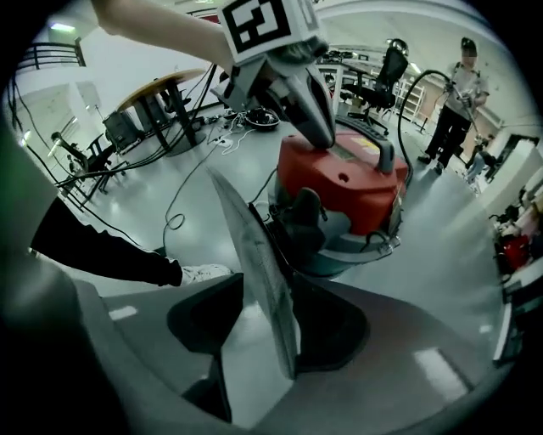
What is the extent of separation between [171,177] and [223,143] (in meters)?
0.560

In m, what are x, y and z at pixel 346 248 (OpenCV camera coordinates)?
(0.112, 0.051, 0.167)

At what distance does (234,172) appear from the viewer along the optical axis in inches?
32.82

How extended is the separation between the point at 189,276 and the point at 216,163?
83.3cm

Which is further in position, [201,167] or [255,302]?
[201,167]

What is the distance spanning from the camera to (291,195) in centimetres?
18.4

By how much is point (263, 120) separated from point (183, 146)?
38.00 inches

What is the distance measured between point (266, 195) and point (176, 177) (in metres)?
0.796

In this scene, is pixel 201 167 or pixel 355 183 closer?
pixel 355 183

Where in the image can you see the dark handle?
(387, 157)

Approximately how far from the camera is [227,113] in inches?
60.53

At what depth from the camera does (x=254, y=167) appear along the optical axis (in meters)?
0.852

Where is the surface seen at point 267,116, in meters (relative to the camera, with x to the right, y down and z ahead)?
(-0.026, -0.981, 1.119)

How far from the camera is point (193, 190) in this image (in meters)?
0.771

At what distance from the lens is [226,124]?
4.650 feet

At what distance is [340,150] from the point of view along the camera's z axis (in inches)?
6.24

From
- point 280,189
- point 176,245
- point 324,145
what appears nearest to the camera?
point 324,145

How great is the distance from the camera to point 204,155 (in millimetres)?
1025
